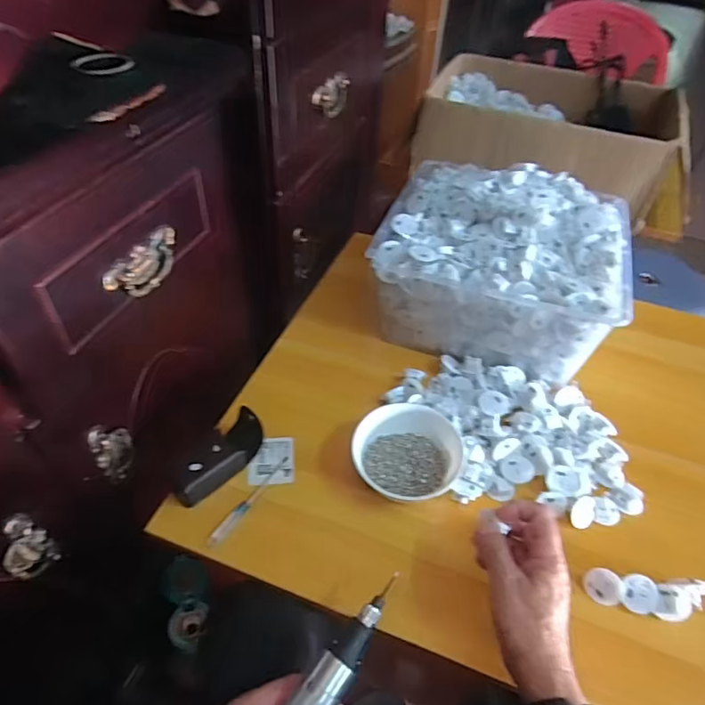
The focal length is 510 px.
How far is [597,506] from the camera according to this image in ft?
1.76

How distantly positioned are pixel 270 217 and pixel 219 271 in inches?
3.57

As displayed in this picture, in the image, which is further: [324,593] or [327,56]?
[327,56]

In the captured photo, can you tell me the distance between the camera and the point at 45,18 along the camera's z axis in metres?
0.29

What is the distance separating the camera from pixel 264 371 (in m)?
0.64

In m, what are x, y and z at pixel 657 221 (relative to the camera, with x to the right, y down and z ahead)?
(0.564, -0.243, 0.949)

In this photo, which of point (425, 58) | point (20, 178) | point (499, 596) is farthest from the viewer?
point (425, 58)

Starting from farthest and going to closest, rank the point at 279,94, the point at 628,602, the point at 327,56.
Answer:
the point at 327,56 > the point at 279,94 > the point at 628,602

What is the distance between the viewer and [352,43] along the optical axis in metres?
0.67

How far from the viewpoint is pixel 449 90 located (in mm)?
1010

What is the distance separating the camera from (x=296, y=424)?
60.5 centimetres

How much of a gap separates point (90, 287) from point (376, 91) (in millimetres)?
564

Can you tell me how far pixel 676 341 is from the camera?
659 mm

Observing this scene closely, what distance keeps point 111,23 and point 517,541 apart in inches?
20.49

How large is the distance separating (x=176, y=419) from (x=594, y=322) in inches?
20.89

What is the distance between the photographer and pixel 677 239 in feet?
2.95

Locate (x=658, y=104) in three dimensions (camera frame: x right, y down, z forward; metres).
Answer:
(0.568, -0.461, 0.953)

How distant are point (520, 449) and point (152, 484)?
18.20 inches

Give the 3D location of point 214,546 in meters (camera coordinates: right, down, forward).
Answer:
(-0.133, 0.187, 0.496)

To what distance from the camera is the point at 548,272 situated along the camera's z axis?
23.56 inches

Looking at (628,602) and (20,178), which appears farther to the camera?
(628,602)

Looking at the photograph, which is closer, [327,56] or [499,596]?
[499,596]

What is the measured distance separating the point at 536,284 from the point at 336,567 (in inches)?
15.01
